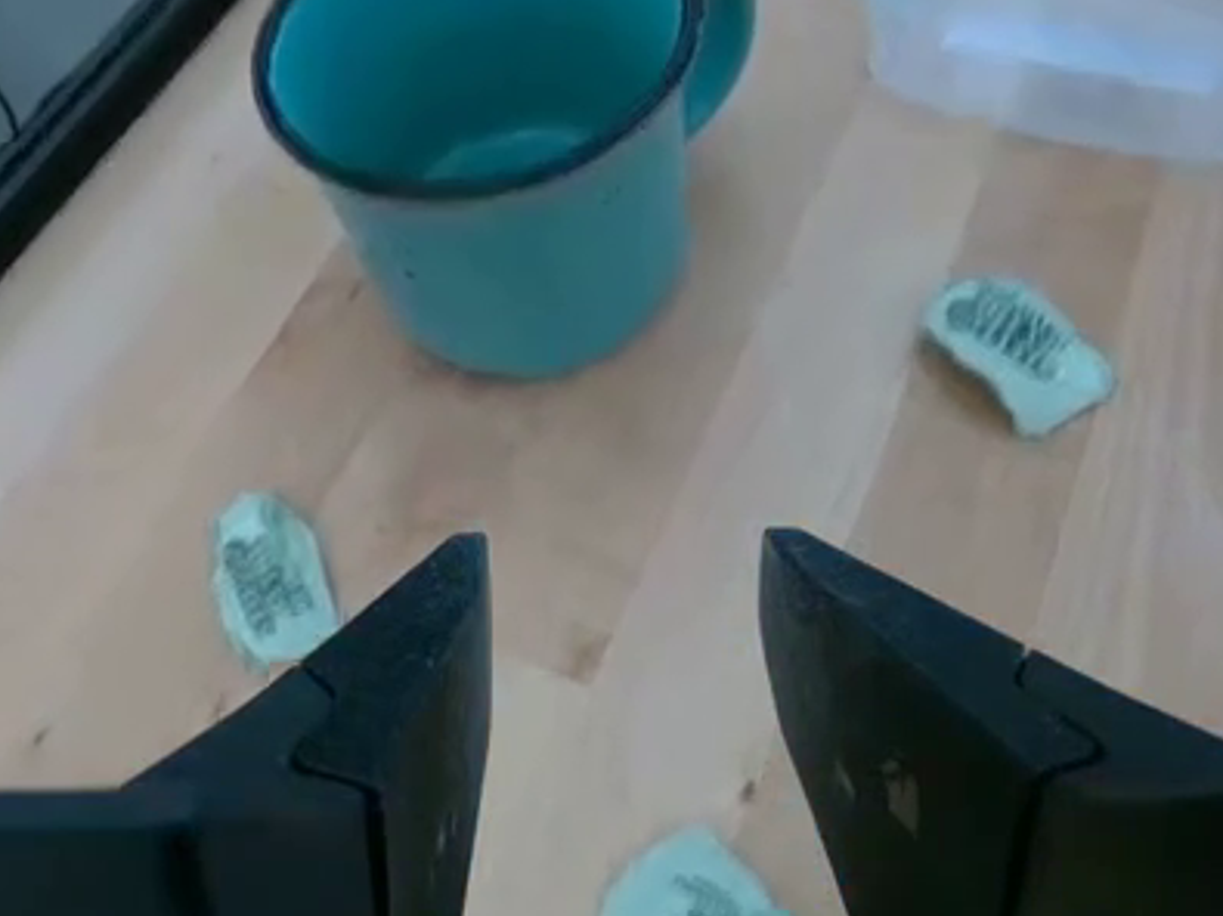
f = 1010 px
The depth of the pale green Stevia packet @ (1007, 335) is 276 mm.
The teal mug sits 305 mm from the camera.
From the teal mug @ (506, 38) to the pale green Stevia packet @ (1007, 335) it is 169 mm.
The longest measurement of the pale green Stevia packet @ (1007, 335) is around 48 mm.
